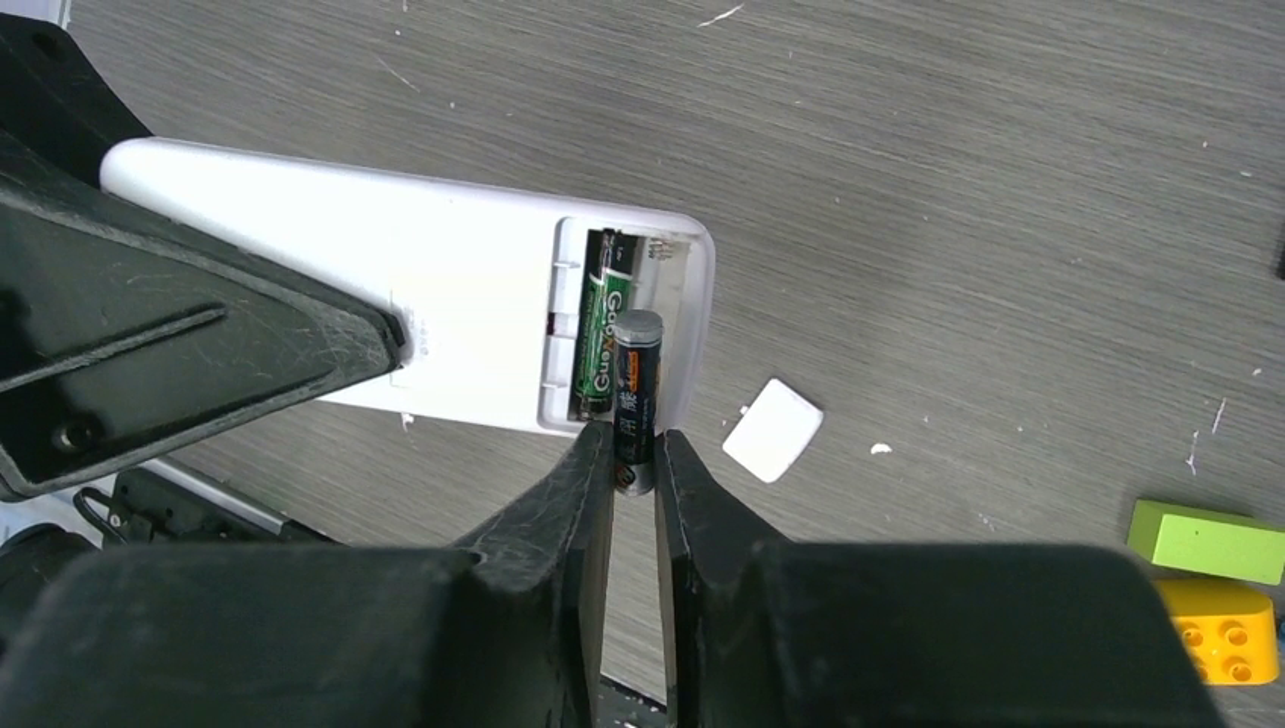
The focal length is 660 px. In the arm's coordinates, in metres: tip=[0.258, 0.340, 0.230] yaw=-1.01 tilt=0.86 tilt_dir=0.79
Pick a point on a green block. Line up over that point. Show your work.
Green block: at (1193, 539)
Going straight down, the gripper lands at: (632, 440)
Error right in the image ≈ 0.208 m
Error up in the image ≈ -0.067 m
Image right, in the arm's axes = (cos(yaw), sin(yaw)) = (cos(-1.01), sin(-1.01)) = (0.532, -0.847)
Image up, in the arm's axes = (-sin(yaw), cos(yaw)) = (0.847, 0.532)
Move = error right × image right + error up × image up = 0.208 × (0.532, -0.847) + (-0.067) × (0.847, 0.532) = (0.054, -0.212) m
Target = tip + move = (0.258, 0.340) + (0.054, -0.212) = (0.312, 0.128) m
Distance to move = √(0.054² + (-0.212)²) = 0.219 m
Lined up already (within 0.02 m)? 0.219 ≥ 0.02, so no
